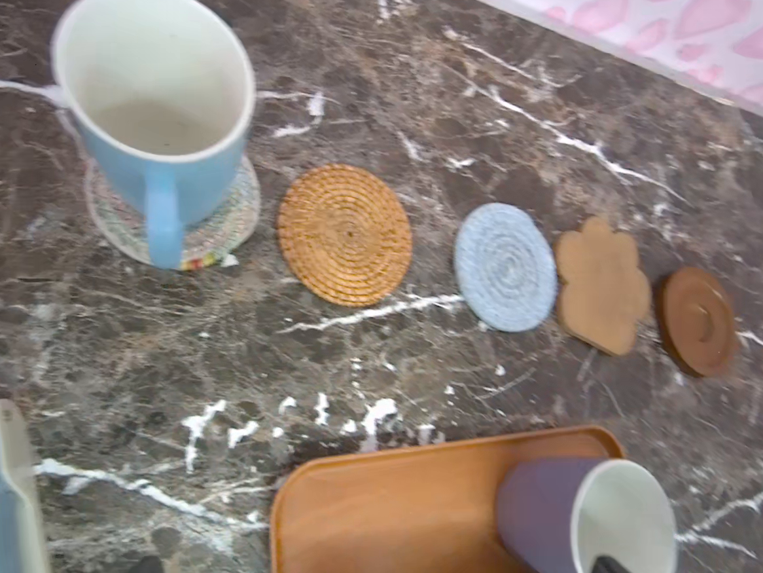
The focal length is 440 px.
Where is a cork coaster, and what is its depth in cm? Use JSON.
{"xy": [343, 225], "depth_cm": 33.8}
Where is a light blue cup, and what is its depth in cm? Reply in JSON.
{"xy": [151, 64], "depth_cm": 23.6}
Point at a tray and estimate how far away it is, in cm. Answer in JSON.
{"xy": [391, 561], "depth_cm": 30.8}
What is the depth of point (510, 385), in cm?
37.3
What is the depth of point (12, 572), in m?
0.207
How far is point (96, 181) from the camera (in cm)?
28.1
